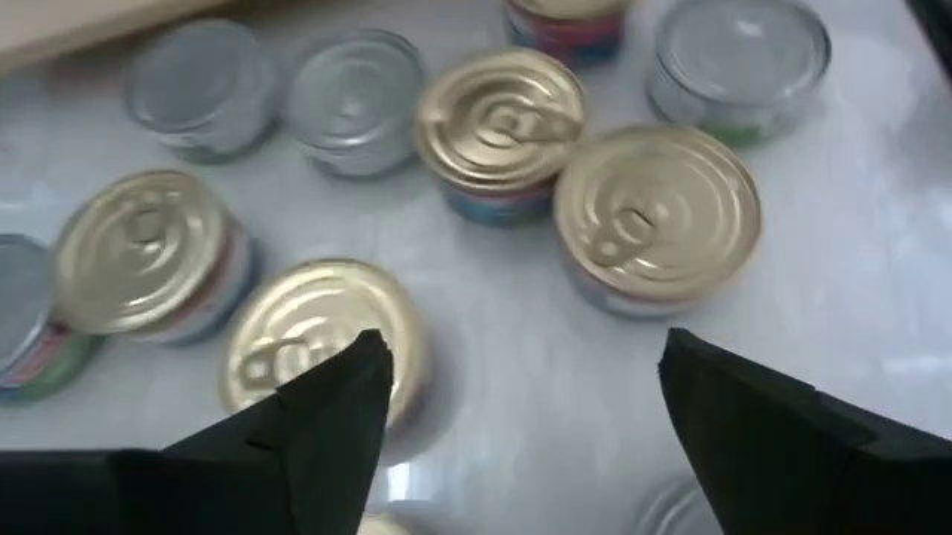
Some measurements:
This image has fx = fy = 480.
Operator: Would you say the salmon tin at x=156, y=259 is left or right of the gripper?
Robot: left
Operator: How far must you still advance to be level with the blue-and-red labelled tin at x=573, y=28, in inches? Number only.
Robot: 7.9
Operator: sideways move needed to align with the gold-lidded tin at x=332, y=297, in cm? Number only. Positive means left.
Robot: 7.6
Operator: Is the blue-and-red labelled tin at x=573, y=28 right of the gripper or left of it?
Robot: right
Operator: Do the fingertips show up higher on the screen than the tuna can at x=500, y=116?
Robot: no
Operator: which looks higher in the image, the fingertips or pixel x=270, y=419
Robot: the fingertips
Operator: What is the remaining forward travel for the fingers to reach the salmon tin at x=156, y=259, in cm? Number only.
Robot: 12.1
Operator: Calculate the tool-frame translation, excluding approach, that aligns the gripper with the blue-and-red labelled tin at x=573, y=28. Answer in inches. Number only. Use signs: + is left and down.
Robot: -1.6, -3.6
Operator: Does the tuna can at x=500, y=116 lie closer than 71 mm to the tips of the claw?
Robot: no
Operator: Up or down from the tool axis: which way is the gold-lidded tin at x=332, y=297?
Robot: down
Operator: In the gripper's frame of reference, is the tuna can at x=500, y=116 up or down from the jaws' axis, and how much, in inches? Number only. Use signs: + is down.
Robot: -1.8
